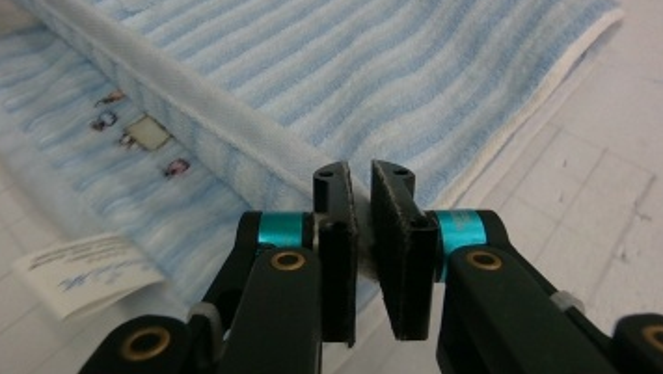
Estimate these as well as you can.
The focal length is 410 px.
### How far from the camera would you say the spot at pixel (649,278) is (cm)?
14.2 centimetres, roughly.

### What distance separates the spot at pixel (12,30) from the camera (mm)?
Looks like 225 millimetres.

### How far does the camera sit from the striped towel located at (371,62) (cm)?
About 21.1 centimetres.

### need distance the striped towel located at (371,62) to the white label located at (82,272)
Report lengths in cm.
About 16.1 centimetres.

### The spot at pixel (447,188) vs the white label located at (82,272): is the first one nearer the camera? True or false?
false

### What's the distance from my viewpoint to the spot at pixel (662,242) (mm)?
Estimated at 150 millimetres.

